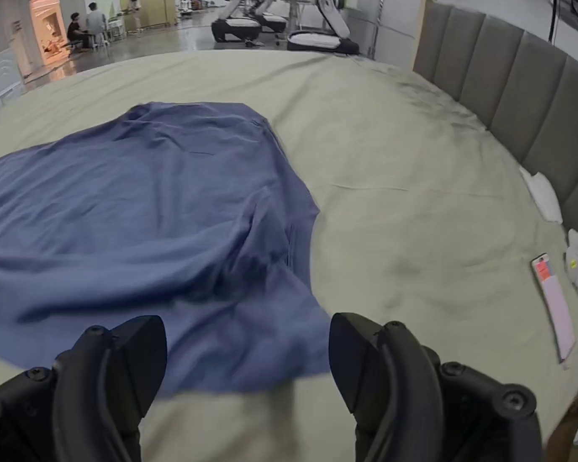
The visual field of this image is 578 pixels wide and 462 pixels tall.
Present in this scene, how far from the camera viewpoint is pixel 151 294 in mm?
152

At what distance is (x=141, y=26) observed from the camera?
13.264 feet

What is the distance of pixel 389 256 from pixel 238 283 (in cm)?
13.8

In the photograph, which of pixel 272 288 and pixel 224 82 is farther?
pixel 224 82

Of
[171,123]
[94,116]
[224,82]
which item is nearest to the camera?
[171,123]

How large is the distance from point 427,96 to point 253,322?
2.476 ft

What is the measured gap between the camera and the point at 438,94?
0.618 meters

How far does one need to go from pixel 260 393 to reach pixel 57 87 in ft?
3.534

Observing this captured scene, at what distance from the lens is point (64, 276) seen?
0.466 ft

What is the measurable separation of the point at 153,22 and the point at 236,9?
13.280 feet

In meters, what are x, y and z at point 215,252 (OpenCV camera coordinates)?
(-0.056, 0.017, 0.176)

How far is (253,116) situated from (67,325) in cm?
34.0

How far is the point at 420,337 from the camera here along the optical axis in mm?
169

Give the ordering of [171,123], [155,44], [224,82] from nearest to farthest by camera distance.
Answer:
[171,123]
[224,82]
[155,44]

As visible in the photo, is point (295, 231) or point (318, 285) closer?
point (318, 285)

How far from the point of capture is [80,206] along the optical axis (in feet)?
0.623

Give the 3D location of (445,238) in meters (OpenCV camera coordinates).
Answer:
(0.179, 0.011, 0.239)

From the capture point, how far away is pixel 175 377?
0.127m

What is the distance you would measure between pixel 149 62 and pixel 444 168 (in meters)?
0.866

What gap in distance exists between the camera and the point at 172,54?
0.629 meters

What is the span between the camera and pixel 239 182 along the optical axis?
24.2cm

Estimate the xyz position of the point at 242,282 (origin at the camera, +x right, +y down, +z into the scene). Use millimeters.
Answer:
(-33, 38, 171)

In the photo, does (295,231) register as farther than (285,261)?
Yes
